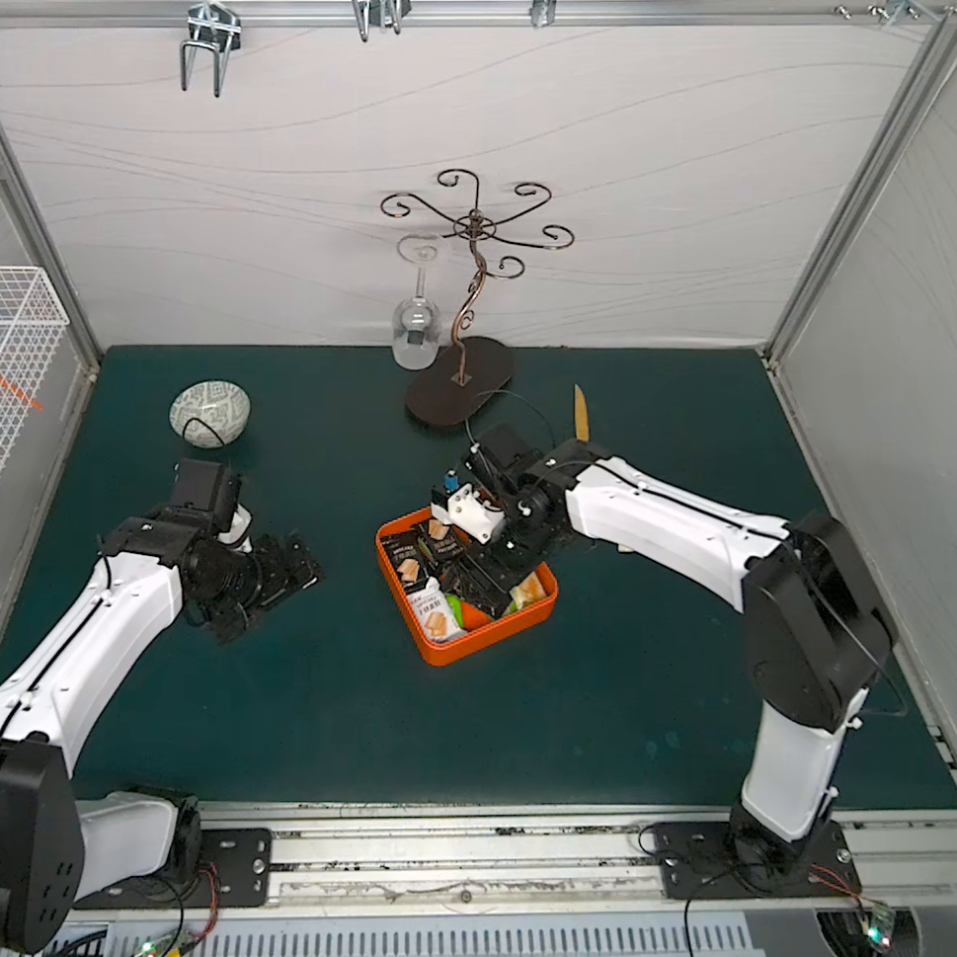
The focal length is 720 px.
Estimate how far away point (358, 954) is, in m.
0.706
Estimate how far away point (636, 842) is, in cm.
75.1
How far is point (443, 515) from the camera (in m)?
0.844
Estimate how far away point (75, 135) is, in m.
0.975
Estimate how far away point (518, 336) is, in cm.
124.8
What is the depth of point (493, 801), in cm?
79.7
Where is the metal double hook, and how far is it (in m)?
(212, 24), 0.799 m
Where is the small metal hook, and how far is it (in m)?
(542, 9), 0.793 m
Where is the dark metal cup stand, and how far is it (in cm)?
(467, 371), 116.6 cm
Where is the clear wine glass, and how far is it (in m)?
(415, 329), 0.973 m
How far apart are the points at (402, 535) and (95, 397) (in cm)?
58.2
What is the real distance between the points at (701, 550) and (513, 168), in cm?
65.9
